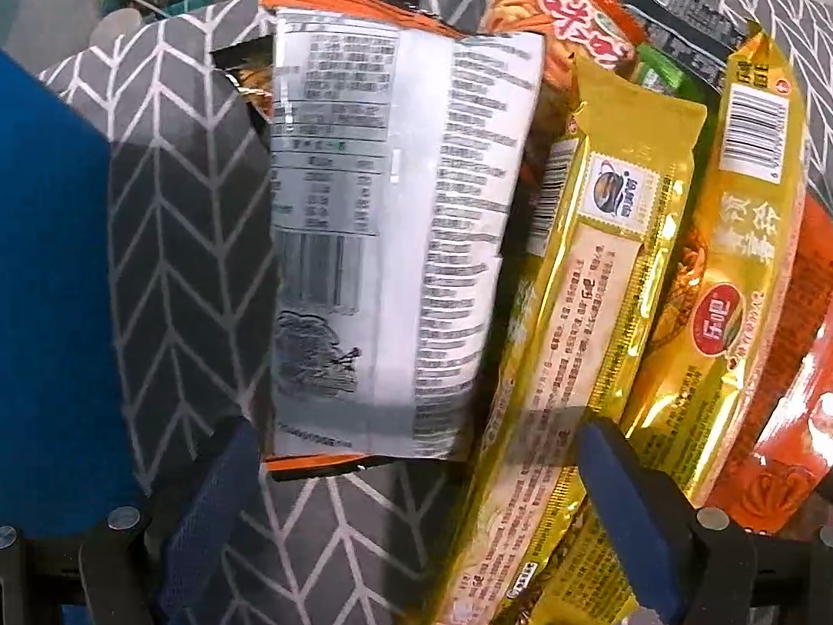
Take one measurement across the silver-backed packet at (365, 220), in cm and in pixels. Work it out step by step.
True span ≈ 5.8 cm
Opposite edges: (272, 222), (507, 219)
Span in the image = √((507 − 272)² + (222 − 219)²) = 235 px
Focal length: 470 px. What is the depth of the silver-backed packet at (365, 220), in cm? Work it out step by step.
Distance from the camera = focal length × true span ÷ span in the image = 470 × 5.8 ÷ 235 = 11.6 cm
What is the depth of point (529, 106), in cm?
10.7
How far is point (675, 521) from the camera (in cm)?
6.8
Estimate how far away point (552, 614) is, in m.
0.117
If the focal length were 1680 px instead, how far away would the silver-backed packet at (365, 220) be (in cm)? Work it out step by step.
Distance from the camera = focal length × true span ÷ span in the image = 1680 × 5.8 ÷ 235 = 41.5 cm
